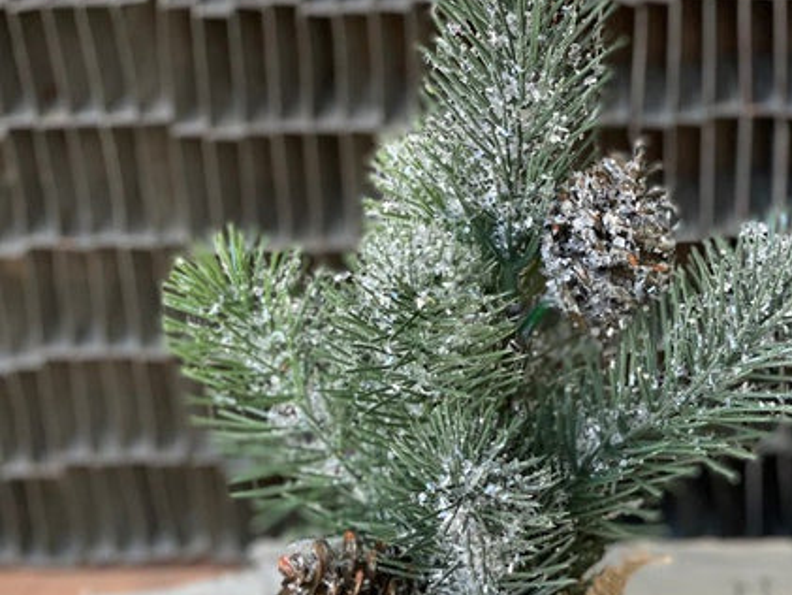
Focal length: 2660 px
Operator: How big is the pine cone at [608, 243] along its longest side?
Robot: approx. 2.0 inches
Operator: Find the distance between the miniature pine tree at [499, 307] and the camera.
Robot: approx. 28.7 inches
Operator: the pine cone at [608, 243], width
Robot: approx. 1.4 inches
